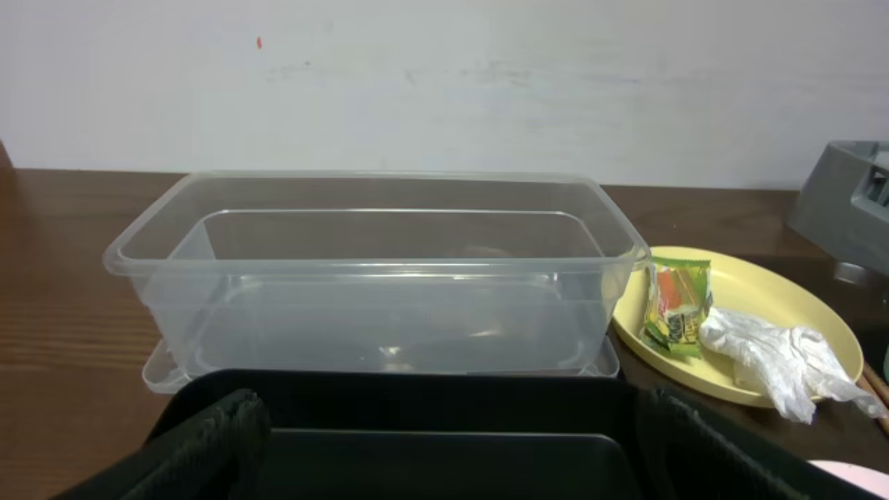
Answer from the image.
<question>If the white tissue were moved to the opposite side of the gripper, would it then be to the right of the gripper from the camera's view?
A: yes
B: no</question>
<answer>B</answer>
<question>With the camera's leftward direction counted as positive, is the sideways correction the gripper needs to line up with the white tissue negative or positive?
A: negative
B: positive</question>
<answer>A</answer>
